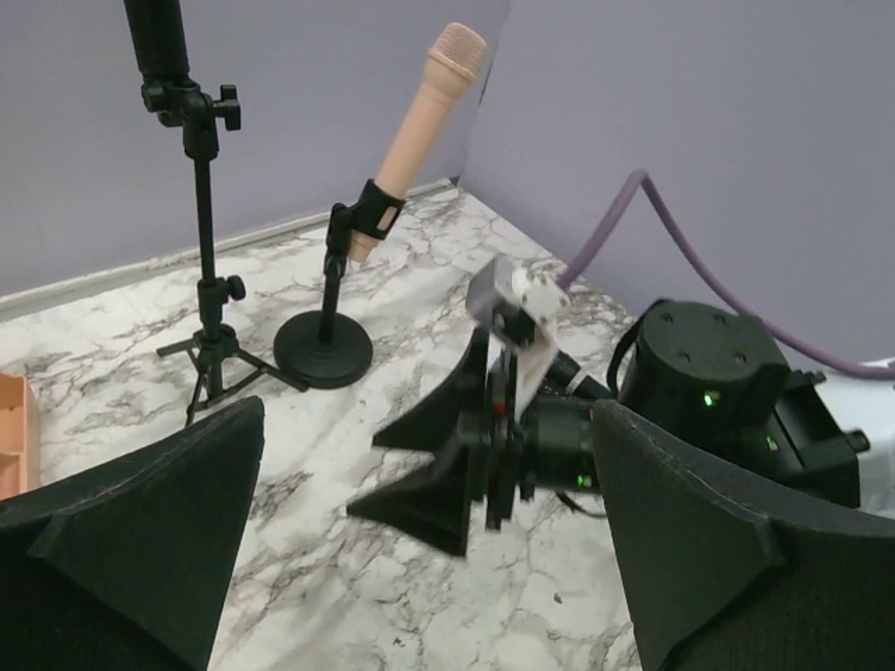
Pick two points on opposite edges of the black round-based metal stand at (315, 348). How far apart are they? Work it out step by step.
Actual size: about 10.8 cm
Endpoints: (275, 343), (372, 357)
Apparent size = sqrt((372 - 275)^2 + (357 - 343)^2) = 98 px
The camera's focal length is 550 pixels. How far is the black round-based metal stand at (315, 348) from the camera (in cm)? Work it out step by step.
Distance = focal length * actual size / apparent size = 550 * 10.8 / 98 = 60.6 cm
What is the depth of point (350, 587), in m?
0.461
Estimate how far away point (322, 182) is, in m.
0.805
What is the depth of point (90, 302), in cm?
60.1
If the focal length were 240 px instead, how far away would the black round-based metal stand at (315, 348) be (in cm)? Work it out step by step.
Distance = focal length * actual size / apparent size = 240 * 10.8 / 98 = 26.4 cm
